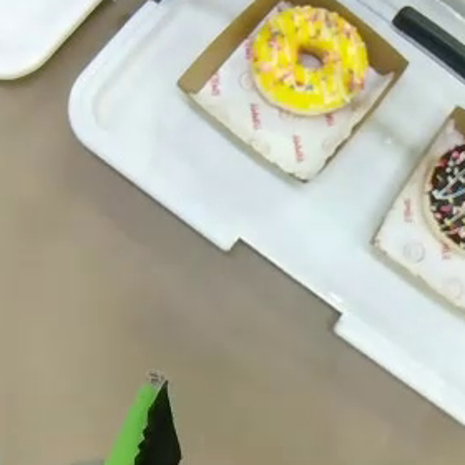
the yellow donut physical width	9.2 cm
